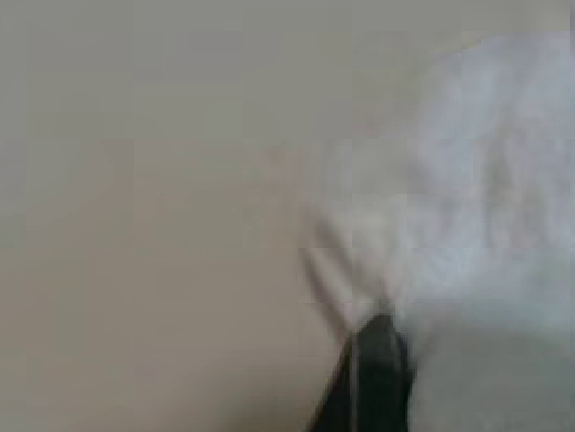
Checking: how far is the surface at (439, 155) from my camera right now? Don't use digits.
One hundred eighteen millimetres.

Let me check the distance from the surface at (346, 266) to the tissue @ (557, 272). Don't use digits.
Thirty-three millimetres.

Please determine whether the surface at (468, 378) is closer to the camera than the surface at (421, 198). (yes/no)
Yes.

